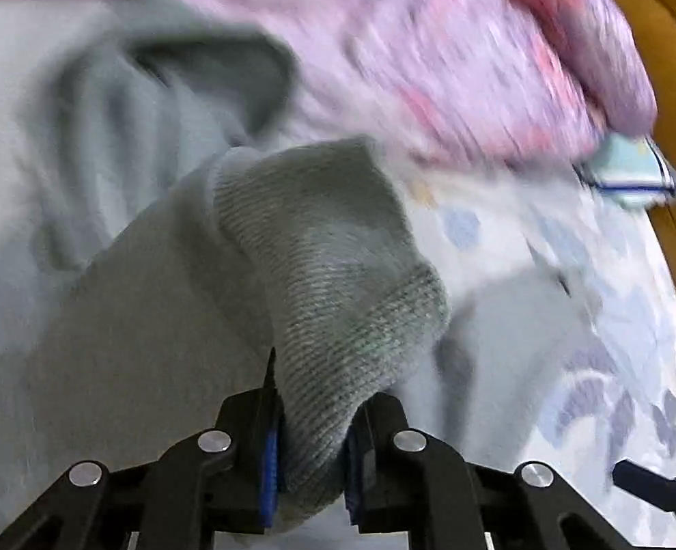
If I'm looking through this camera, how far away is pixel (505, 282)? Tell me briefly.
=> It's 52.0 centimeters away.
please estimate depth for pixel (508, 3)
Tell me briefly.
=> It's roughly 52.1 centimeters from the lens.
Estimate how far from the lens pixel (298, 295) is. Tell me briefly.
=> Approximately 9.9 centimeters.
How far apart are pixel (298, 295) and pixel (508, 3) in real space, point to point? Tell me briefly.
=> 66.6 centimeters
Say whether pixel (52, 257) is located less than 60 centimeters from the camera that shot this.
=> Yep.
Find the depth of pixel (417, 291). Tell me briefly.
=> 9.9 centimeters or so.
